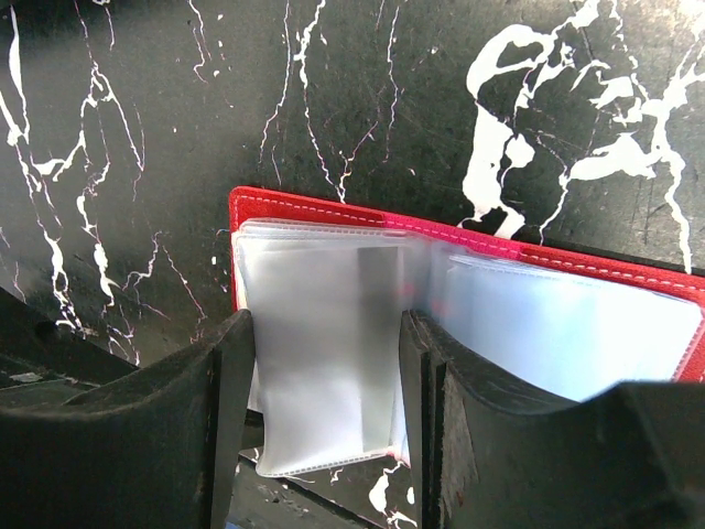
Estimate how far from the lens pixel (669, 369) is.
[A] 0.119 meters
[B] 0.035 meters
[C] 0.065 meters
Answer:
A
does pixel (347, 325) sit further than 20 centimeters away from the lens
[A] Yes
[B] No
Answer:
B
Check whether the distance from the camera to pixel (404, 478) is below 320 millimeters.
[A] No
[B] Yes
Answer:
B
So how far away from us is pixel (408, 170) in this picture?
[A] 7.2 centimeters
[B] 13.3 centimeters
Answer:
B
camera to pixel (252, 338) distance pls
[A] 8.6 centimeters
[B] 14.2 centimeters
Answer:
B
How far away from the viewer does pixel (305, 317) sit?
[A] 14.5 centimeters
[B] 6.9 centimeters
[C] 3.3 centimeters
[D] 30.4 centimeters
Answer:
A
